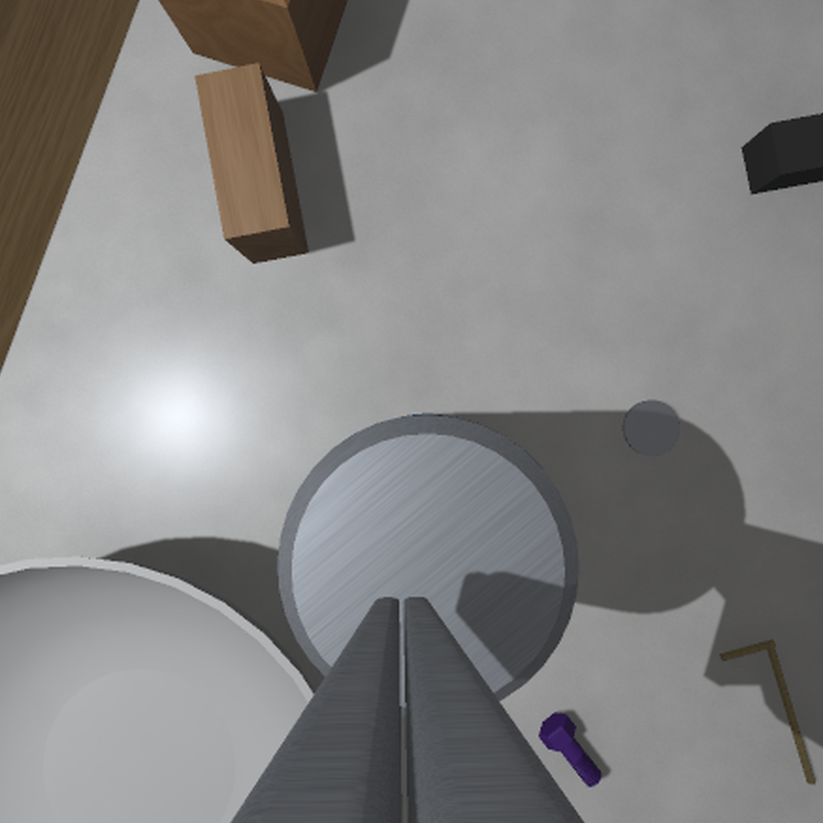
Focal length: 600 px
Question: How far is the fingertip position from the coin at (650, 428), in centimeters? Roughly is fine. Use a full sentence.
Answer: The distance from the fingertips to the coin at (650, 428) is 17 centimeters.

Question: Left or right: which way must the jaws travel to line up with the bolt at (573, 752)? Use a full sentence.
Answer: With respect to the fingers, the bolt at (573, 752) is located on the right.

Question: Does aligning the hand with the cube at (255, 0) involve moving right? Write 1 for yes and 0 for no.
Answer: 0

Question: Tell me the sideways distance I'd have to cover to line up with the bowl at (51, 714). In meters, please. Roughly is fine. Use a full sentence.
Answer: The lateral move that lines the hand up with the bowl at (51, 714) is 0.14 meters left.

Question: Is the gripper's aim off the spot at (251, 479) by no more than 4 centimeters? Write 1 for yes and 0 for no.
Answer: 0

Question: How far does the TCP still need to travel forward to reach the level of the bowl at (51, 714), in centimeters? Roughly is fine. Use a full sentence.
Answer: To be level with the bowl at (51, 714), the gripper must still advance 11 centimeters.

